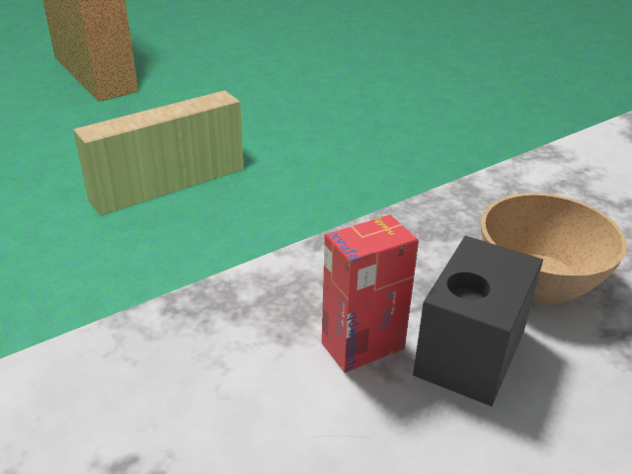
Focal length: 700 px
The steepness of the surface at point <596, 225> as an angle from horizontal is 74 deg.
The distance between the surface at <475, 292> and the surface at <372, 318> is 6.4 centimetres.
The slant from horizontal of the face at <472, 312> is 2 deg.
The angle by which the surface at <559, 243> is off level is 58 deg.
